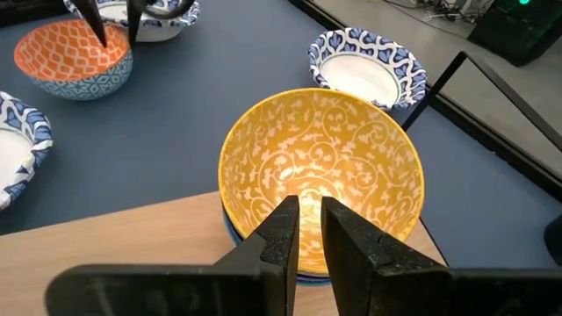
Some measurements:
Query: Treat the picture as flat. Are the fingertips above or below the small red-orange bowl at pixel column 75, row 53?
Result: Below
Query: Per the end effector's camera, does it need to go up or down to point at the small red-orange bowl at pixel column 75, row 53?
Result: Up
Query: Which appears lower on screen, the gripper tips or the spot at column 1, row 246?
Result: The spot at column 1, row 246
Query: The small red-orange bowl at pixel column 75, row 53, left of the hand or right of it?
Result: Left
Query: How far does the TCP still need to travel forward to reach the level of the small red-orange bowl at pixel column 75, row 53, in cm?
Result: 31.0 cm
